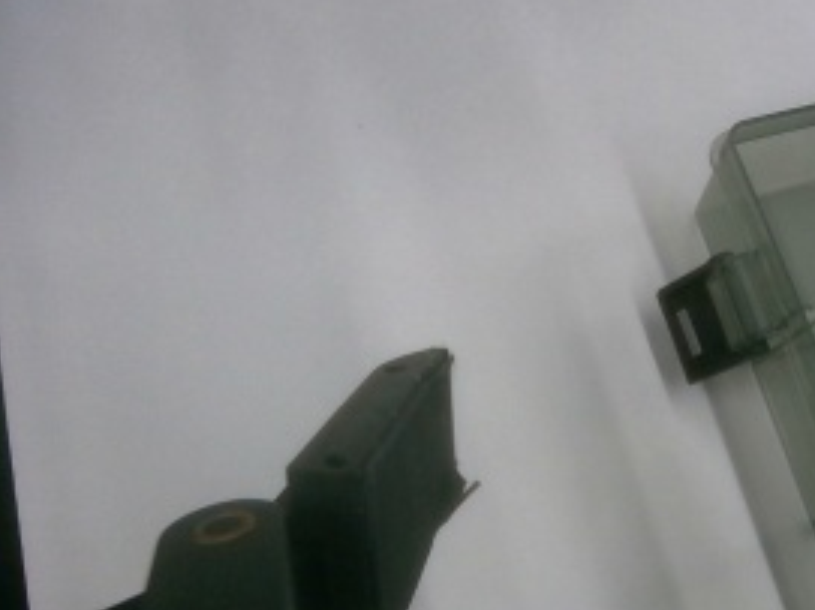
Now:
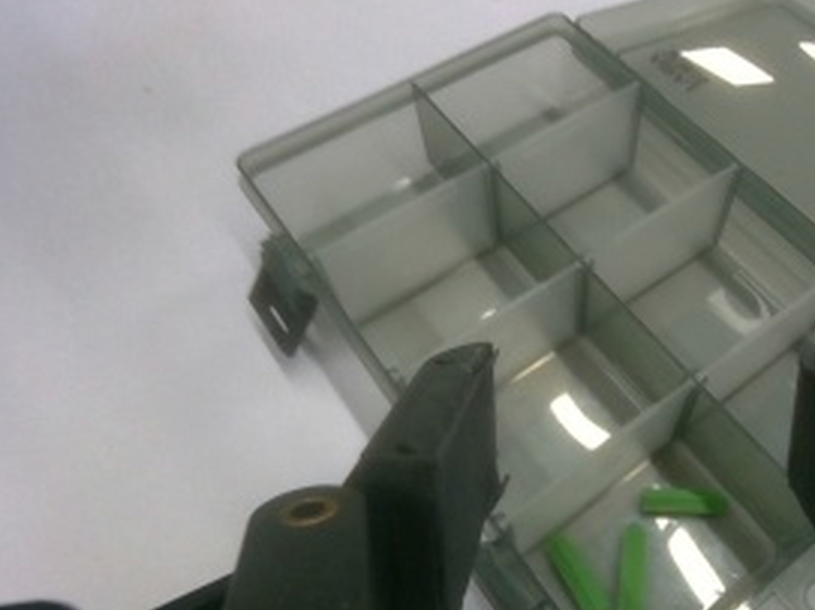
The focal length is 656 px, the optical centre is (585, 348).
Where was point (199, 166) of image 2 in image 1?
[595, 61]
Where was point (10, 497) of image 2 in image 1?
hidden
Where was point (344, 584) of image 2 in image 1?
on the gripper
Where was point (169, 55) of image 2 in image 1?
out of view
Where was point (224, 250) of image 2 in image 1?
[614, 195]
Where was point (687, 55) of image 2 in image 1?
out of view
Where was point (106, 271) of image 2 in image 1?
[477, 178]
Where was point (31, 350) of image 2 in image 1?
[388, 258]
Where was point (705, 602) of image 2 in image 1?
out of view
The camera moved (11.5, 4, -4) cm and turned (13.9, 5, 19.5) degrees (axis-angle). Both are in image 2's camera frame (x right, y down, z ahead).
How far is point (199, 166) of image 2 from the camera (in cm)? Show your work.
Match in image 1: (595, 61)
Lens distortion: small
Corrected for the turn = (595, 61) rotated by (-13.9, -5, -19.5) degrees = (475, 253)
Disparity in x = 475 - 199 = 276 px
Pixels from centre = 475 - 585 = -110 px
Depth = (focal length × move right - pixels from centre × move ahead) / disparity = (656 × 11.5 - (-110) × (-4)) / 276 = (7544 - 440) / 276 = 7104 / 276 = 25.7 cm
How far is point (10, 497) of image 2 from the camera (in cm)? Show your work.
Match in image 1: hidden, so can't triangulate
Depth by eye ≈ 19.1 cm
